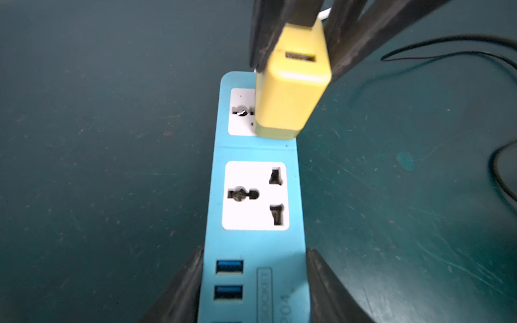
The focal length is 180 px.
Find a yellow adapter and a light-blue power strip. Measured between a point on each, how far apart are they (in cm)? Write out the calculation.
Yellow adapter: pixel (293, 81), depth ≈ 6.8 cm
Light-blue power strip: pixel (255, 285), depth ≈ 7.9 cm
Difference across the image ≈ 8.1 cm
Depth difference = 7.9 - 6.8 = 1.1 cm
Straight-line distance = √(difference across the image² + depth difference²) = √(8.1² + 1.1²) = 8.2 cm
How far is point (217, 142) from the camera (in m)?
0.10
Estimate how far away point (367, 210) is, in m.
0.12
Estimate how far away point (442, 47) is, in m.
0.18
